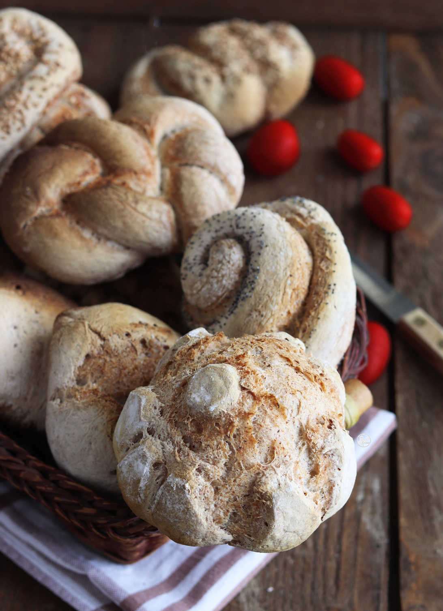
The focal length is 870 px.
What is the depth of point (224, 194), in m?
0.39
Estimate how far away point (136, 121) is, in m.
0.40
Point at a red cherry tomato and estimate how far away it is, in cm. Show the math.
Location: (376, 352)
Edge pixels: (368, 385), (381, 324)
Size in pixels = sqrt((381 - 368)^2 + (385 - 324)^2) = 62 px
True size ≈ 3.1 cm
Depth = focal length * true size / size in pixels = 870 * 3.1 / 62 = 43.5 cm
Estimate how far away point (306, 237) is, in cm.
35.9
